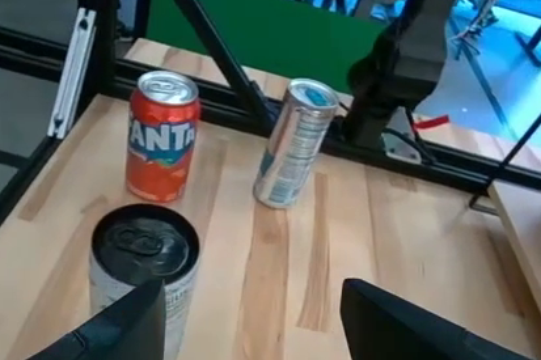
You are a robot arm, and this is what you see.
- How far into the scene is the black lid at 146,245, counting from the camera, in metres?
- 0.215 m
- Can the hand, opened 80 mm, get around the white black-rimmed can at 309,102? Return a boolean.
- true
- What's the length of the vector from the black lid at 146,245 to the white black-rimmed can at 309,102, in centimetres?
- 24.9 cm
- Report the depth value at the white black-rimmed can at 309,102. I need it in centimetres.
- 39.4 cm
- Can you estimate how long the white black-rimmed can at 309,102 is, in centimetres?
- 13.9 cm
